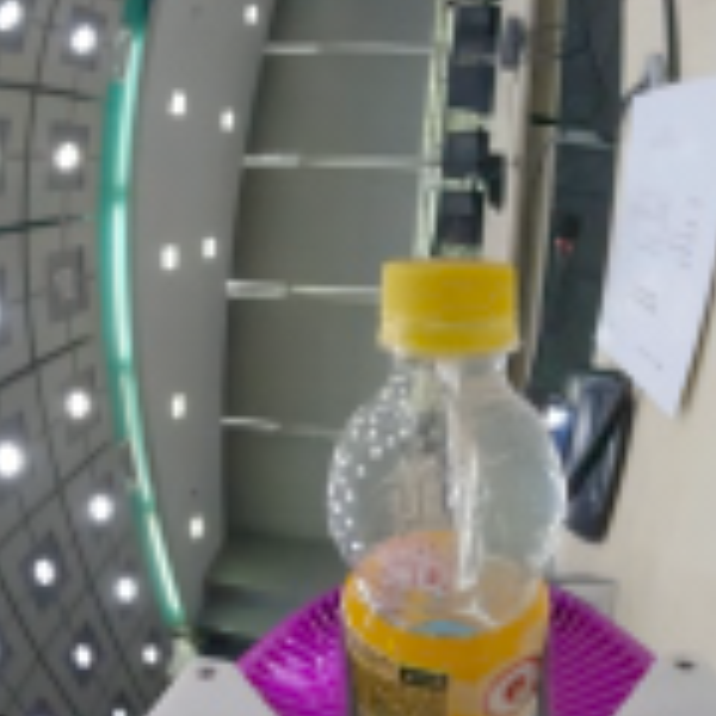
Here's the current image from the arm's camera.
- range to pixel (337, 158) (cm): 513
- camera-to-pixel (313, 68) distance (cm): 506
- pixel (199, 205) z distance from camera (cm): 439
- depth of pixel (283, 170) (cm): 521
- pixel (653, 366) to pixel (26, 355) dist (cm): 282
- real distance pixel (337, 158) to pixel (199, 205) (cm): 156
